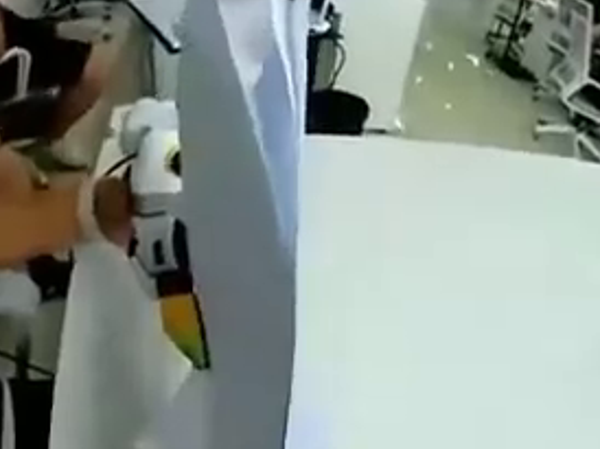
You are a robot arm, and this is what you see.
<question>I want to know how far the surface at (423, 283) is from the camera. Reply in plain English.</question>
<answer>Depth: 50.1cm.</answer>
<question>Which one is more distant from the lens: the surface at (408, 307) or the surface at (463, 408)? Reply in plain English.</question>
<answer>The surface at (408, 307), I'd say.</answer>
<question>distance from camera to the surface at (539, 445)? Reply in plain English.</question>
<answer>The surface at (539, 445) sits about 36.0cm away.</answer>
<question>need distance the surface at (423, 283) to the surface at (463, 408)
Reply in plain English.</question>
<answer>The distance is about 15.6cm.</answer>
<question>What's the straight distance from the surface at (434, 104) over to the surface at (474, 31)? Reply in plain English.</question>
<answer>Around 264.1cm.</answer>
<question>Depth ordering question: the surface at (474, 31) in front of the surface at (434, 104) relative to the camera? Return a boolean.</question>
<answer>false</answer>
